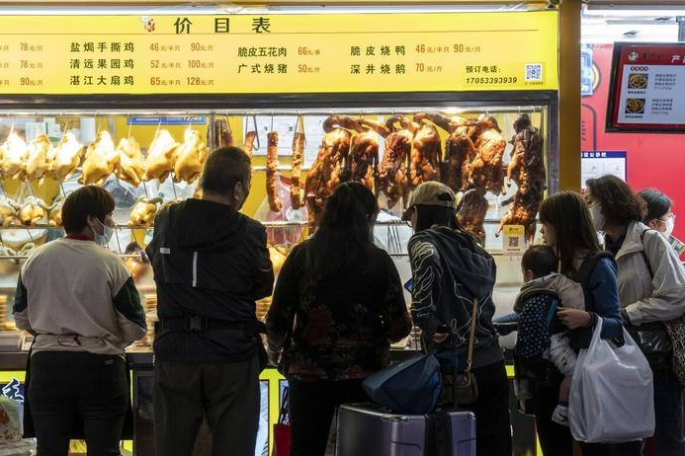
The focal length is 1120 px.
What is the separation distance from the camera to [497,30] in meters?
6.13

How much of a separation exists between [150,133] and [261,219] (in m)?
0.79

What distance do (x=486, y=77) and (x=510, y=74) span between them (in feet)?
0.42

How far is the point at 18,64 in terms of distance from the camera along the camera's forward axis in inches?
232

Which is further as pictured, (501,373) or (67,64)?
(67,64)

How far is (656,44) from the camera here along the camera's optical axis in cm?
622

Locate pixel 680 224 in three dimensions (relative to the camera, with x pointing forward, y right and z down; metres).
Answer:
(8.71, 2.54, -0.02)

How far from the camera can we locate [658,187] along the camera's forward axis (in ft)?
28.9

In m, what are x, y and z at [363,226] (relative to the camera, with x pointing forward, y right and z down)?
(4.90, 0.09, -0.01)

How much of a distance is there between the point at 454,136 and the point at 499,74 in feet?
1.36

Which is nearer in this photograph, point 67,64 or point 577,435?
point 577,435

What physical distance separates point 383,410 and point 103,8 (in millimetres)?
2654

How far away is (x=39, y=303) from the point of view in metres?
5.06

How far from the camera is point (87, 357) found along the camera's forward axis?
16.6 feet

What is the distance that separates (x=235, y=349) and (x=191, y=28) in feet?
6.66

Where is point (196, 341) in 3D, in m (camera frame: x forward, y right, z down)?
(4.81, -0.63, 0.49)

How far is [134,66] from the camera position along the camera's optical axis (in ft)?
19.6

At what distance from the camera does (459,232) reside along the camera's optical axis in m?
4.89

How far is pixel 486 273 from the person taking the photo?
4.90m

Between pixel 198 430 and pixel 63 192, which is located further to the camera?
pixel 63 192

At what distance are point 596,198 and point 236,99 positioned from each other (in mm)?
1916
